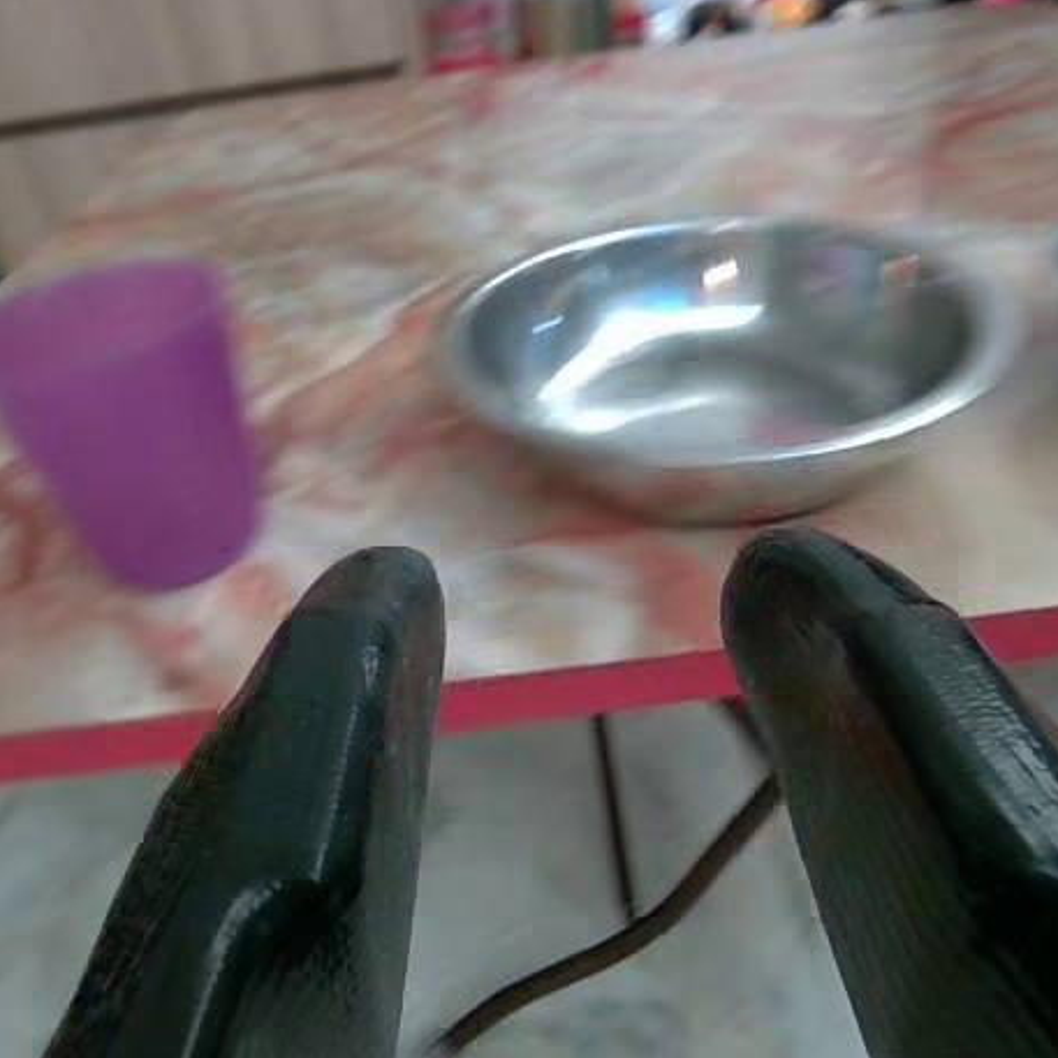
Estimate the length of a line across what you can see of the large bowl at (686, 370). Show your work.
Real span ≈ 15.7 cm
Opposite edges: (455, 378), (1006, 360)
Apparent span = √((1006 − 455)² + (378 − 360)²) = 551 px
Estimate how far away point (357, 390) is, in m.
0.373
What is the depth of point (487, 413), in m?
0.268
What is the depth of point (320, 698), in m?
0.067
